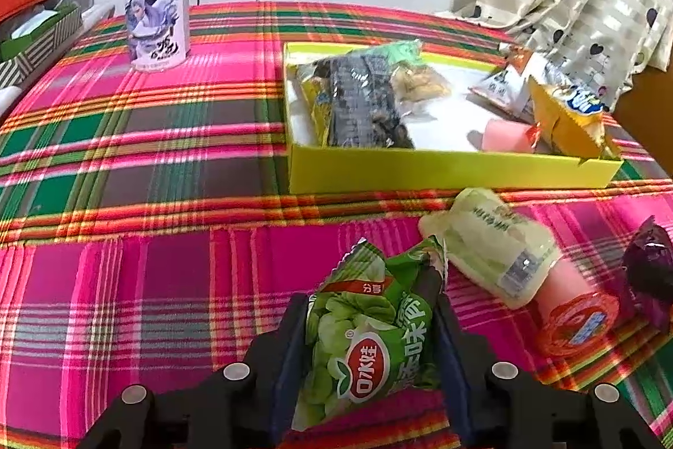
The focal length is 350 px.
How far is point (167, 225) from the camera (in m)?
0.166
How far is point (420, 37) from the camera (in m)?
0.456
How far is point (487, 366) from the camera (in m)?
0.080
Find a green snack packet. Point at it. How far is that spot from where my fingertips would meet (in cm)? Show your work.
Where the fingertips would meet: at (365, 306), depth ≈ 13.1 cm
Green snack packet: at (369, 315), depth ≈ 10.3 cm
Forward = object depth - fingertip depth = 10.3 - 13.1 = -2.8 cm
Right of the fingertips ≈ 0.1 cm
Down from the fingertips ≈ -0.4 cm
Distance = √(forward² + right² + down²) = √((-2.8)² + 0.1² + (-0.4)²) = 2.8 cm
